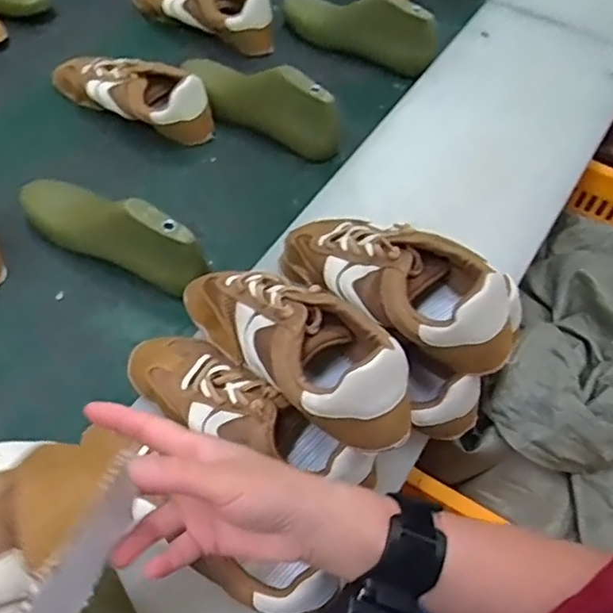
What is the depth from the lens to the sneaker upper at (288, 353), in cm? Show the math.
Edge pixels: (203, 275), (409, 437)
Real size across the line of sight ≈ 21.0 cm
Size in the image = √((409 − 203)² + (437 − 275)²) = 262 px
Focal length ≈ 610 px
Distance from the camera = focal length × real size / size in the image = 610 × 21.0 / 262 = 48.9 cm
